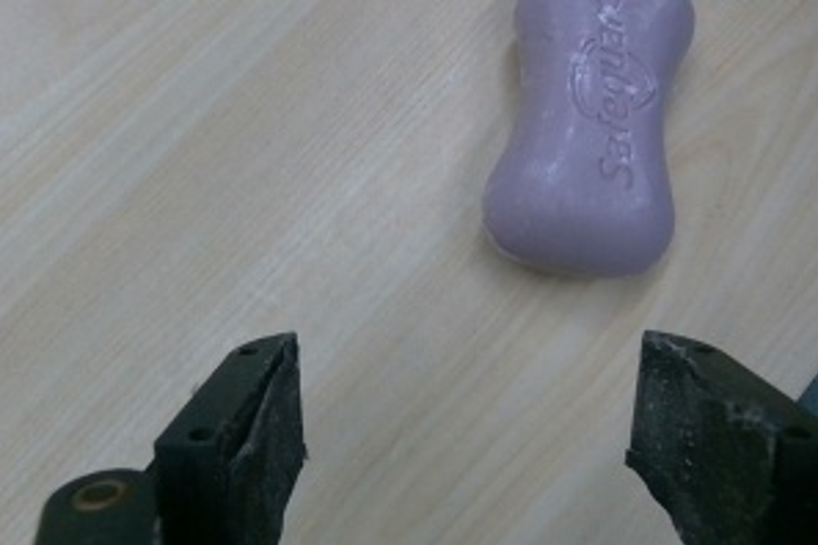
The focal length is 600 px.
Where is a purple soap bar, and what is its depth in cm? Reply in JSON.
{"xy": [577, 185], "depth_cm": 14.9}
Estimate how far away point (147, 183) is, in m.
0.179
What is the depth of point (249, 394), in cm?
7.9
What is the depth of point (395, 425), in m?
0.168
